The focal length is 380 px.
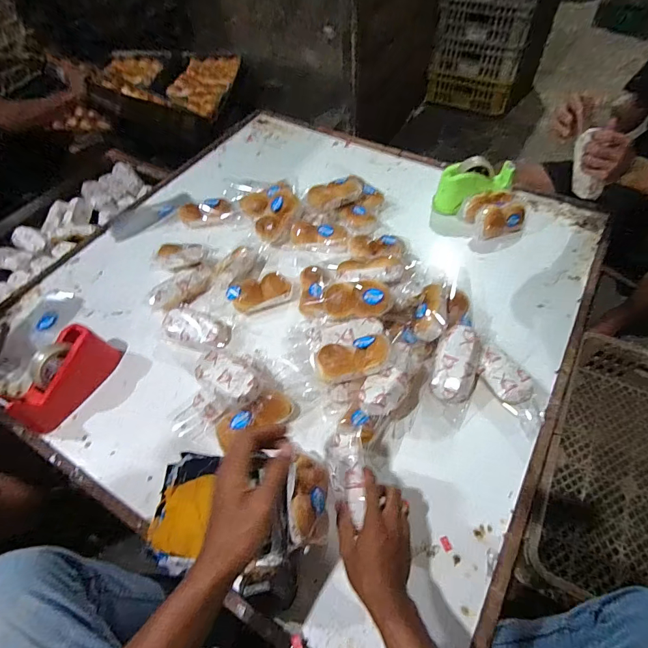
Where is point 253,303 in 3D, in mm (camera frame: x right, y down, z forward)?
(-153, -41, 859)

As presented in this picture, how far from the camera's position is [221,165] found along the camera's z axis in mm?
1245

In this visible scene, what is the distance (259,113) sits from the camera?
1.426 m

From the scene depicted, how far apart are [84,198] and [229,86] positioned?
3.101 ft

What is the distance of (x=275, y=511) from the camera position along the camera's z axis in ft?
1.773

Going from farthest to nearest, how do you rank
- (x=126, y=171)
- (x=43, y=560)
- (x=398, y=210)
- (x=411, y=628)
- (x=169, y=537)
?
1. (x=126, y=171)
2. (x=398, y=210)
3. (x=169, y=537)
4. (x=43, y=560)
5. (x=411, y=628)

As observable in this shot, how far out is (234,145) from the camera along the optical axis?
1.317 metres

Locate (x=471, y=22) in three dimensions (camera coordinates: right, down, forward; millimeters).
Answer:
(642, -1287, 1691)

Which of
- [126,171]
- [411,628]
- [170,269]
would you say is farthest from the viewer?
[126,171]

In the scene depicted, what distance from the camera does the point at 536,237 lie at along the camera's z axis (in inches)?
37.80

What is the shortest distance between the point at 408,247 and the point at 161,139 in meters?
1.154

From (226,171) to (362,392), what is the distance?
90.3cm

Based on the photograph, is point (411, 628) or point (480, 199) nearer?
point (411, 628)

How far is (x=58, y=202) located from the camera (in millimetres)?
1287

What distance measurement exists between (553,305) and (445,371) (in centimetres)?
32.8

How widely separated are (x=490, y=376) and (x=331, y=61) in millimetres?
2273

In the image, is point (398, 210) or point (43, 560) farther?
point (398, 210)

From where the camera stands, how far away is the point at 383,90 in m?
1.580

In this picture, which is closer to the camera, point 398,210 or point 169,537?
point 169,537

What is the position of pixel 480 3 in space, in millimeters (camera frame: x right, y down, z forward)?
(656, -1324, 1640)

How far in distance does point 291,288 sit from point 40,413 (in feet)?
1.765

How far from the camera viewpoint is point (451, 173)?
1.001 metres

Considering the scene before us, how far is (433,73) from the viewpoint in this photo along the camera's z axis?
187.3 cm
